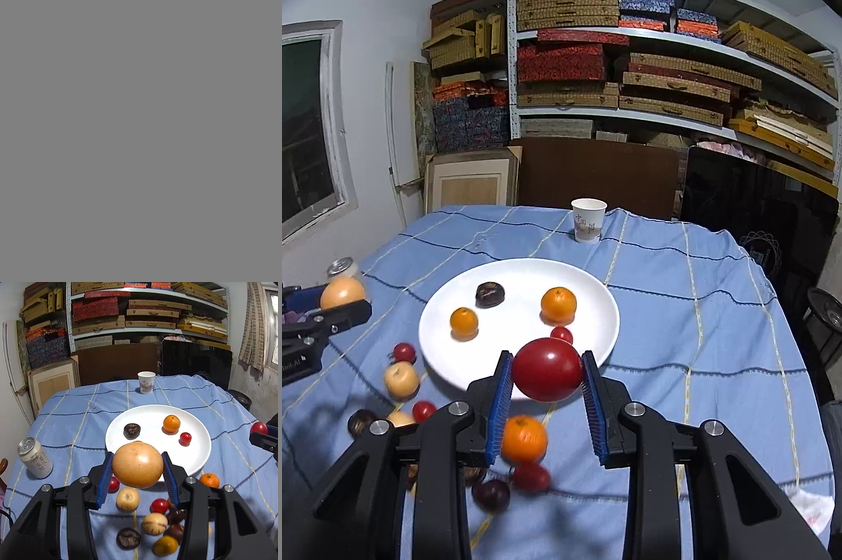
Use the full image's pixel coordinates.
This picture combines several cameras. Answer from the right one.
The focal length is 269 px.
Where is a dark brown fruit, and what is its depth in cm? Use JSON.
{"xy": [490, 295], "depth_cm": 37.6}
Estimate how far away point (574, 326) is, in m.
0.35
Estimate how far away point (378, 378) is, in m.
0.28
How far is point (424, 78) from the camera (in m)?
1.17
